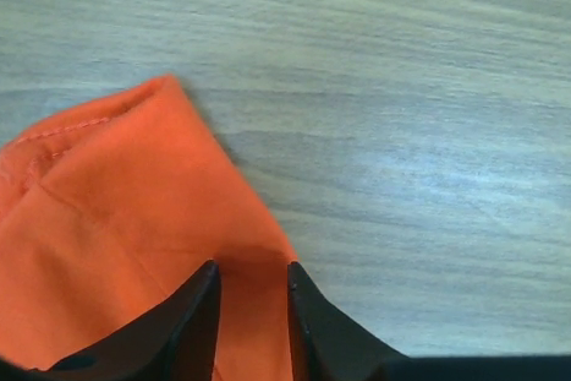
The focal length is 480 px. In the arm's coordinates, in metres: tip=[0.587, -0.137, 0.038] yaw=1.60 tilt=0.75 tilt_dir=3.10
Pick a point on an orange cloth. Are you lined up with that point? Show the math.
Orange cloth: at (100, 208)
Spot straight below the gripper: (249, 264)
Gap right in the image ≈ -0.047 m
Gap up in the image ≈ 0.019 m
Image right, in the arm's axes = (cos(yaw), sin(yaw)) = (cos(1.60), sin(1.60)) = (-0.029, 1.000)
Image up, in the arm's axes = (-sin(yaw), cos(yaw)) = (-1.000, -0.029)
Move = gap right · image right + gap up · image up = -0.047 · (-0.029, 1.000) + 0.019 · (-1.000, -0.029) = (-0.018, -0.048) m
Goal = tip + move = (0.587, -0.137) + (-0.018, -0.048) = (0.569, -0.185) m
Length of the move = √((-0.018)² + (-0.048)²) = 0.051 m
Lined up (within 0.02 m)? 0.051 ≥ 0.02, so no
